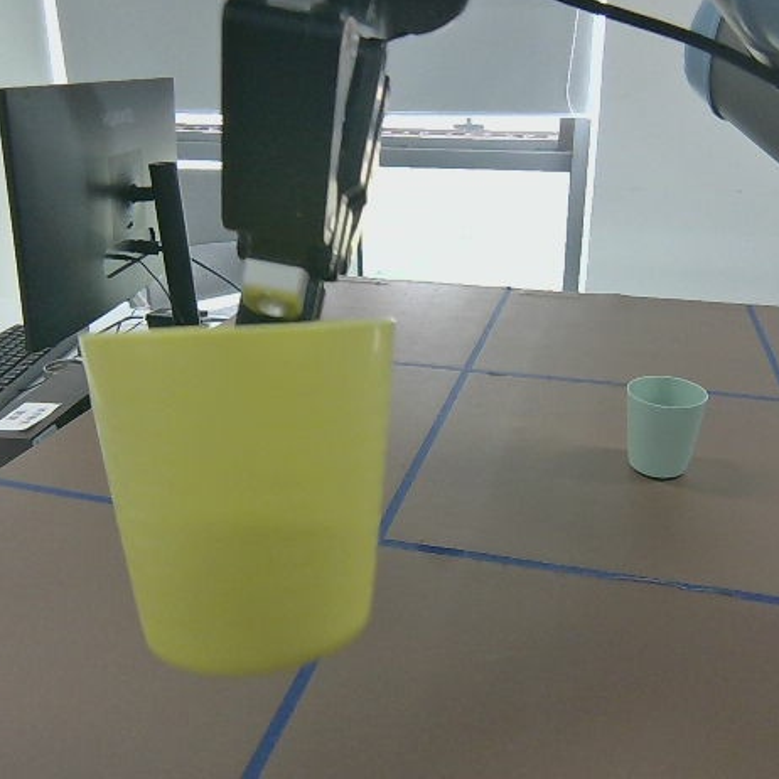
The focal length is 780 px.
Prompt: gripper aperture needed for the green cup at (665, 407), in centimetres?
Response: 6.6 centimetres

